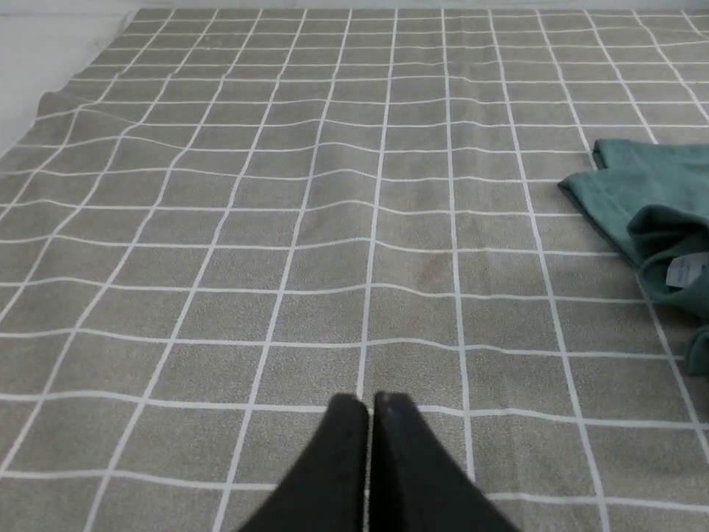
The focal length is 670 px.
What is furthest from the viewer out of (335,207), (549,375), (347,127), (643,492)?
(347,127)

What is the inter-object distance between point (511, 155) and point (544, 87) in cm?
11.8

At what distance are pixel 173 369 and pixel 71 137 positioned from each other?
26.8 cm

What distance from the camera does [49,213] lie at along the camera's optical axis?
0.421 metres

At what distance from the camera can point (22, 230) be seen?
411 millimetres

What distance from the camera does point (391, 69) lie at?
1.926 feet

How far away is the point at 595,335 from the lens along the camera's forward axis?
0.322m

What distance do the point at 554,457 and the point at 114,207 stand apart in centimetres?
30.5

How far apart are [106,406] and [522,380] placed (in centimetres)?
18.8

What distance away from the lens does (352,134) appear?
0.495 meters

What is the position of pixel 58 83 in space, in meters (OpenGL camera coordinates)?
(-0.276, 0.171, -0.629)

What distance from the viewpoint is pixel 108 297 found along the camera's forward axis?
14.09 inches

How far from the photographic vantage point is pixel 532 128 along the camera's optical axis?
491 millimetres

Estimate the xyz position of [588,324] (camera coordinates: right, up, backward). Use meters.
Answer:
(0.115, -0.029, -0.328)

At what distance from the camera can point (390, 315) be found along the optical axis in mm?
338

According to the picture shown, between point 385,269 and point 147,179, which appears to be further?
point 147,179

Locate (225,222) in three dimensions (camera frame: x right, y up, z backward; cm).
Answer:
(-7.9, 2.7, -41.1)

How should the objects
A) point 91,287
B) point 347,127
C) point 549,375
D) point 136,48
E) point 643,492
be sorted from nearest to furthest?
1. point 643,492
2. point 549,375
3. point 91,287
4. point 347,127
5. point 136,48

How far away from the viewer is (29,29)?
751 mm

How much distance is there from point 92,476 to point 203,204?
0.200 m

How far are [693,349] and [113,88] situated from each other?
0.493 m

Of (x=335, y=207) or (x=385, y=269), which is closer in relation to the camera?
(x=385, y=269)
